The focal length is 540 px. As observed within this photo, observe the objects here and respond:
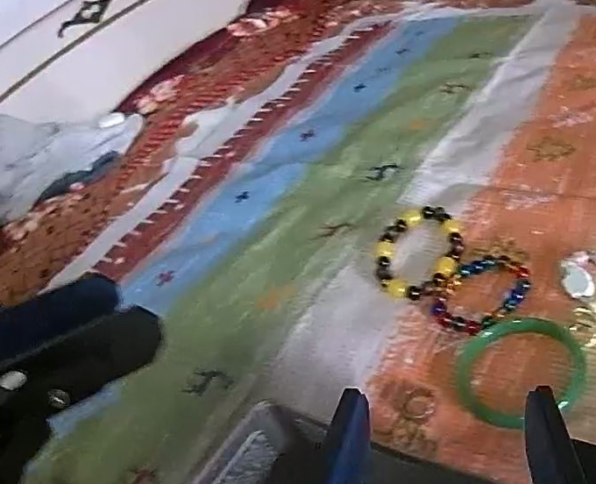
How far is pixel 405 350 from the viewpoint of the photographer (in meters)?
0.315

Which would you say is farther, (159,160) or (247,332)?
(159,160)

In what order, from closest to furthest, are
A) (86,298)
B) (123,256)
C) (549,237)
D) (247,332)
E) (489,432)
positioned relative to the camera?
1. (86,298)
2. (489,432)
3. (549,237)
4. (247,332)
5. (123,256)

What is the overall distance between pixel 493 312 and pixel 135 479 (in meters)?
0.251

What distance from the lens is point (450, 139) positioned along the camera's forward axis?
481 mm

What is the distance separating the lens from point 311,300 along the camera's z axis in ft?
1.241

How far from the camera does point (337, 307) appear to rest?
364 millimetres

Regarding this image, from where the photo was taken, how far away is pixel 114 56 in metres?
0.999

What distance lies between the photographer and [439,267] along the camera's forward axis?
1.153 feet

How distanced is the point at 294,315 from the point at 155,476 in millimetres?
145

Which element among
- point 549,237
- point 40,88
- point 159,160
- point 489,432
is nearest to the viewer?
point 489,432

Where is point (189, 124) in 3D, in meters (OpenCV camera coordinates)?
(-0.163, -0.168, 0.766)

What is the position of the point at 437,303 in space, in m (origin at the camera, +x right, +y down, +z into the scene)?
(0.088, 0.039, 0.330)

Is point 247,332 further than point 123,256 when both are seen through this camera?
No

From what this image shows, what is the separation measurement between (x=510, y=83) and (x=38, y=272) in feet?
1.853

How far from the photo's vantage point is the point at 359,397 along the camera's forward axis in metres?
0.114

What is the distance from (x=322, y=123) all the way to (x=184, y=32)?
0.639 meters

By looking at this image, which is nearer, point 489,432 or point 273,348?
point 489,432

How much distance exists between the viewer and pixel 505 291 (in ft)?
1.056

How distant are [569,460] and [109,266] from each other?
1.693ft

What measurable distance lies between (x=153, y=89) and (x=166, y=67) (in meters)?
0.095

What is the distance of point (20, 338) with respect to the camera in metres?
0.164

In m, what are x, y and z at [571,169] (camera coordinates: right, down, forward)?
(0.214, -0.061, 0.385)
